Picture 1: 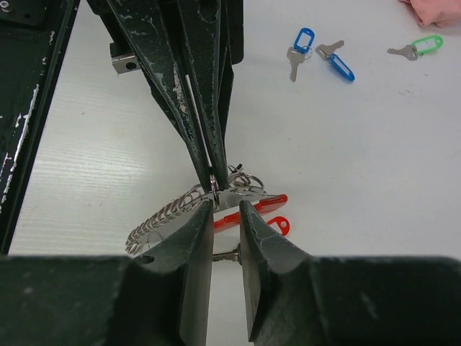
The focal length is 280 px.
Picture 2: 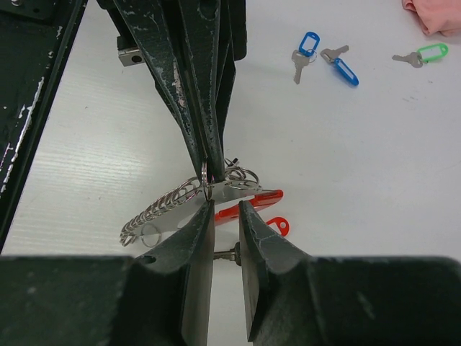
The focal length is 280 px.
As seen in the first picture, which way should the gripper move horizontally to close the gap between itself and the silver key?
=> Right.
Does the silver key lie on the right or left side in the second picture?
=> Right.
